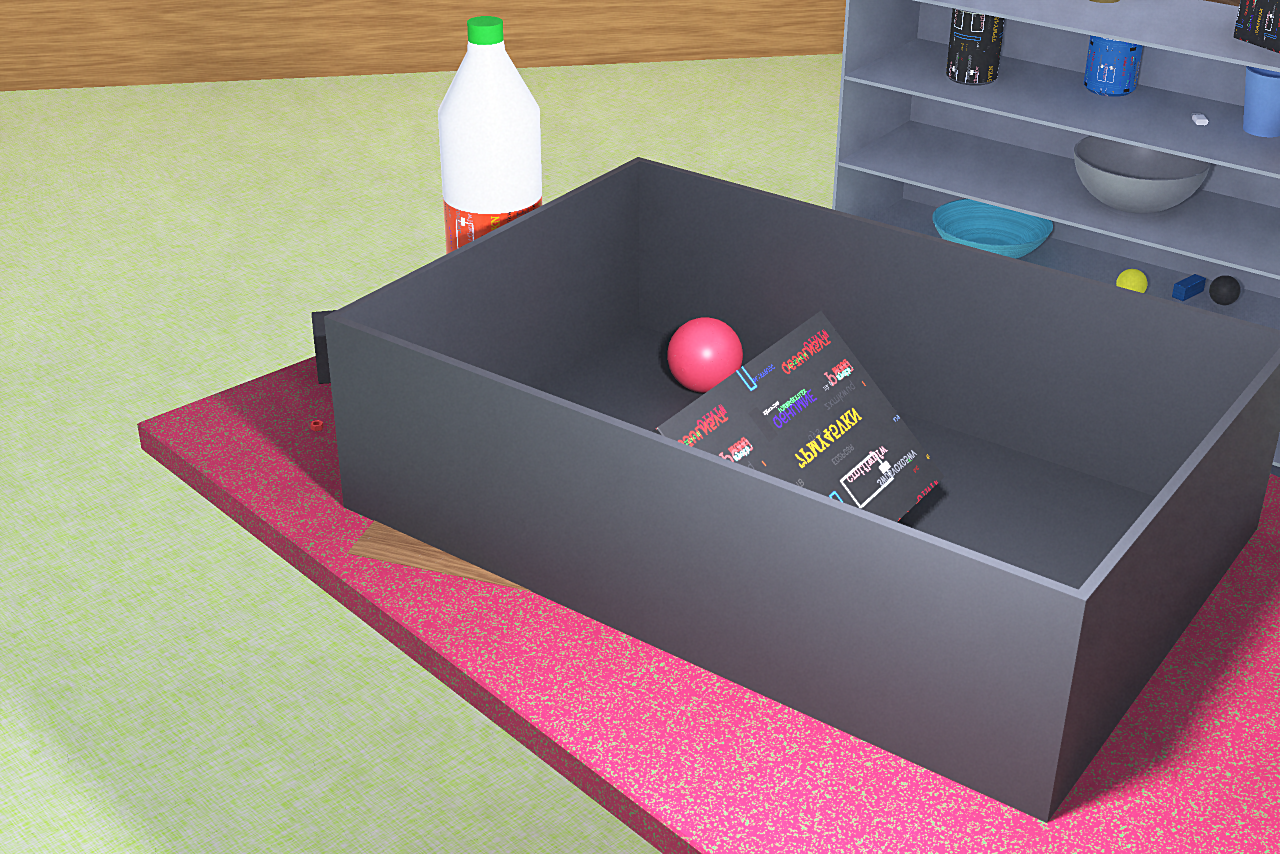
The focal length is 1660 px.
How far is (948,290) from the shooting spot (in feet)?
4.503

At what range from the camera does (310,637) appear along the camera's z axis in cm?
215.5

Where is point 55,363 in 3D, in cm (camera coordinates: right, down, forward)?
(-98.2, -10.7, 279.1)

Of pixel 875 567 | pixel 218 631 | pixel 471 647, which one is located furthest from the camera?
pixel 218 631

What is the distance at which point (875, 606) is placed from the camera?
103.4 centimetres

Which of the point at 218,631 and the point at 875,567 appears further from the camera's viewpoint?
the point at 218,631

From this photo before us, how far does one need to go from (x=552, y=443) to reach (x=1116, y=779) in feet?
1.414

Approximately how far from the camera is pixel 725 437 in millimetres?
1161

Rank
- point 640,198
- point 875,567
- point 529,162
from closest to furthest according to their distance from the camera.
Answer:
point 875,567
point 529,162
point 640,198

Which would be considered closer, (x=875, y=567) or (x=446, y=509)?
(x=875, y=567)

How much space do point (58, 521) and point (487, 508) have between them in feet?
4.504

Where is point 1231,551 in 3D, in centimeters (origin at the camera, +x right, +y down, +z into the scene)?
(44.4, 9.3, 124.6)

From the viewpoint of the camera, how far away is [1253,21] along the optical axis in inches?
83.49

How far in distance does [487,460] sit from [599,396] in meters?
0.293

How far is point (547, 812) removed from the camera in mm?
1882

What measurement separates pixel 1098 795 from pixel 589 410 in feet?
1.347

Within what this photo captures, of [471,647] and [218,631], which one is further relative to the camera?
[218,631]

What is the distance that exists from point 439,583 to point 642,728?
0.725 feet

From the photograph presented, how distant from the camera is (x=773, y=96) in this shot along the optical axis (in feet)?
12.948

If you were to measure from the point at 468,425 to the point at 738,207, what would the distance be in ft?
1.293

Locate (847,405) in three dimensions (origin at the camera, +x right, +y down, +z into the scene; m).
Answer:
(0.156, -0.016, 1.249)

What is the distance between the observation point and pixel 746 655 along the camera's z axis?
1121 millimetres

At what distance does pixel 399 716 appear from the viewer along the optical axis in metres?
2.022
